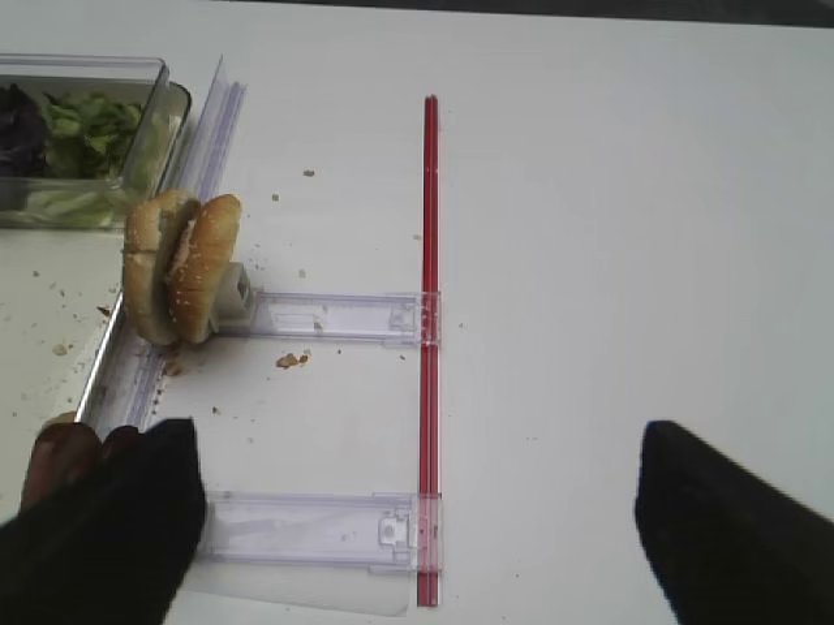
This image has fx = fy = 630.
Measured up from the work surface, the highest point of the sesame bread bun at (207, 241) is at 0.08 m.
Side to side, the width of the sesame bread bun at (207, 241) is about 0.03 m.
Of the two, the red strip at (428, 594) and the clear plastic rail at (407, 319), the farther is the clear plastic rail.
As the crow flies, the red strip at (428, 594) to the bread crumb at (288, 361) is 0.15 m.
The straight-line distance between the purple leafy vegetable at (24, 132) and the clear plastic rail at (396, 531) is 0.39 m.
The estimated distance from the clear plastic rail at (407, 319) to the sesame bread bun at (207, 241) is 0.13 m.
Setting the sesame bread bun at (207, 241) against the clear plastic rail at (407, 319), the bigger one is the clear plastic rail.
